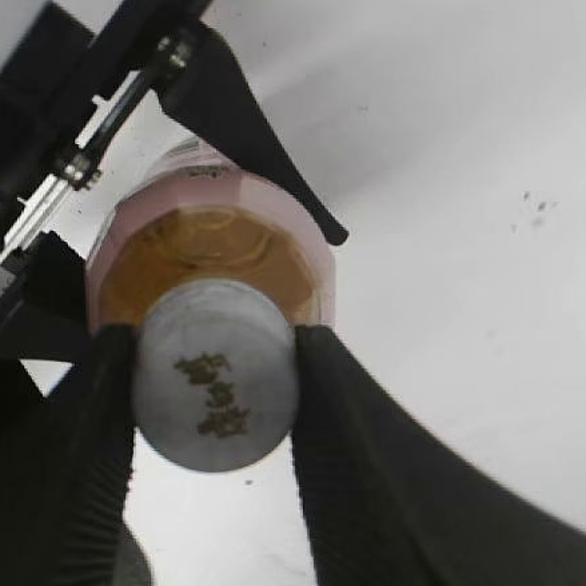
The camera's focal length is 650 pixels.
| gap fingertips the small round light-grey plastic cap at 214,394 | 1.1 centimetres |
